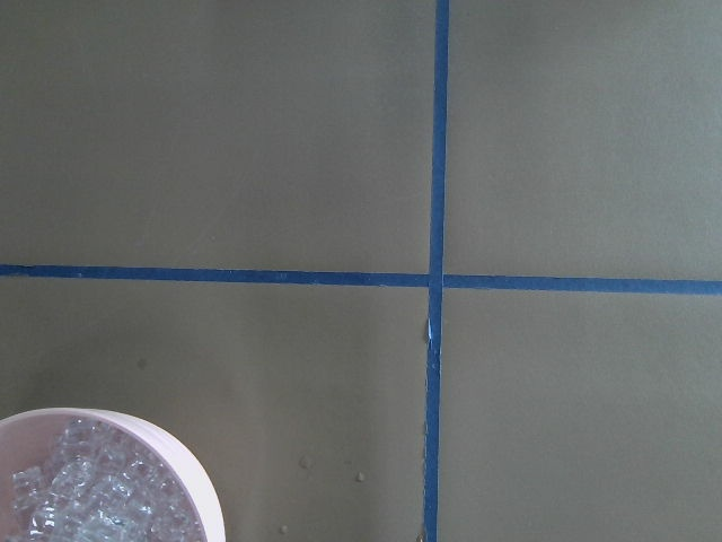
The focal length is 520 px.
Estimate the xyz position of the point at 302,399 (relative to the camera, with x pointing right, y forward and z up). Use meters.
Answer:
(-0.046, 0.402, -0.100)

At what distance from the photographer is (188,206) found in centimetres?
42.4

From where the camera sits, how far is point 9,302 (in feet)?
1.43

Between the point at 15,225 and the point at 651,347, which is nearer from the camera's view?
the point at 651,347

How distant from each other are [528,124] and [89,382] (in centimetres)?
40.3

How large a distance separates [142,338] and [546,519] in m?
0.34

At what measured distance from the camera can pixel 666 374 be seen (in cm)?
37.7

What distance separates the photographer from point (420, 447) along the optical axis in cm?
39.0

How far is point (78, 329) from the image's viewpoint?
426 mm

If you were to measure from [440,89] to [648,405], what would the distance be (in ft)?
0.93

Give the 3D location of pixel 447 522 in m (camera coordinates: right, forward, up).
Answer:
(0.063, 0.384, -0.186)

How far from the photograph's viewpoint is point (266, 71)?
42.6 centimetres

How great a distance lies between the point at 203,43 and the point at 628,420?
0.44 meters

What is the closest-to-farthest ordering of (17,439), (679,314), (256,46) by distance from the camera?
(17,439), (679,314), (256,46)

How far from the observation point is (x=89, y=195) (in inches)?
17.10

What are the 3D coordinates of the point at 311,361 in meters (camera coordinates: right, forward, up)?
(-0.039, 0.404, -0.072)

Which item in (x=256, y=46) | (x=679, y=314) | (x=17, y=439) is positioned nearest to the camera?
(x=17, y=439)

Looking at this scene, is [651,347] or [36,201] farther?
[36,201]

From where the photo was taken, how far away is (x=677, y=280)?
0.38 metres

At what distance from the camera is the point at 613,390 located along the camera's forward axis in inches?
14.94

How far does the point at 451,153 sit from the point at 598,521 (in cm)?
29.1

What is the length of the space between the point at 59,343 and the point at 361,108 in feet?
1.02

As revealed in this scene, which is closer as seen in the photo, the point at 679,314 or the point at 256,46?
the point at 679,314
